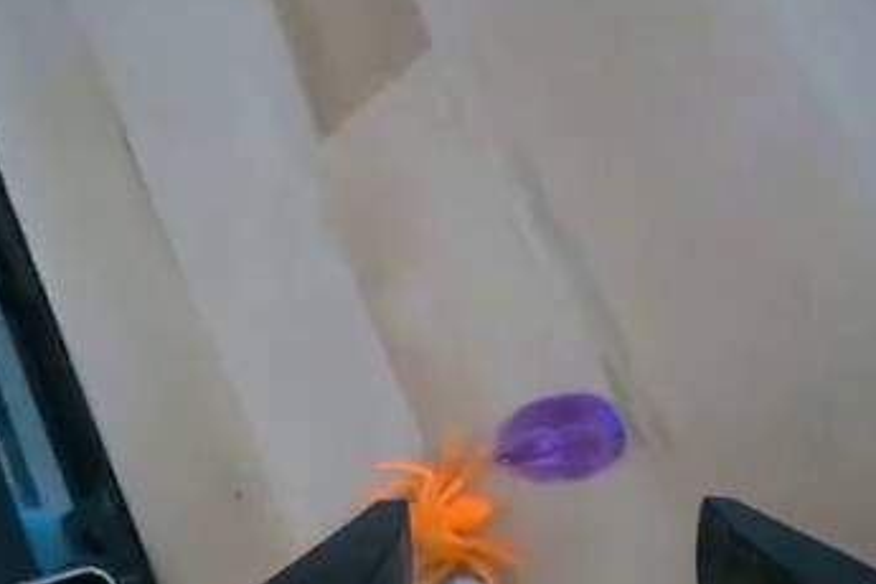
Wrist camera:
Question: The distance from the gripper fingertips to the purple trinket is what?
Options: 3.6 centimeters | 1.7 centimeters
Answer: 3.6 centimeters

